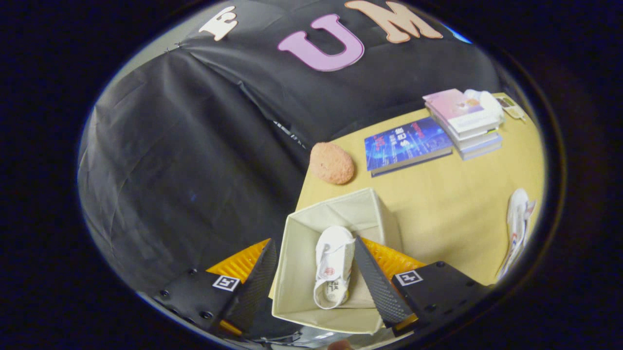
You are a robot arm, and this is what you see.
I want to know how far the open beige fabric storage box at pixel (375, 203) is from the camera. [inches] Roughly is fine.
I'd say 9 in.
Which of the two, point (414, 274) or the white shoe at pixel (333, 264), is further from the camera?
The white shoe at pixel (333, 264).
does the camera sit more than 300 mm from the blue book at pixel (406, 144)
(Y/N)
Y
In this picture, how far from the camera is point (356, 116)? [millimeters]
707 mm, roughly.
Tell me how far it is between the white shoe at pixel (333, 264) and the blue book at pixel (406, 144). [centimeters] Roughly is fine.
Close to 41 cm.
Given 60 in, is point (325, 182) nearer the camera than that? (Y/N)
Y
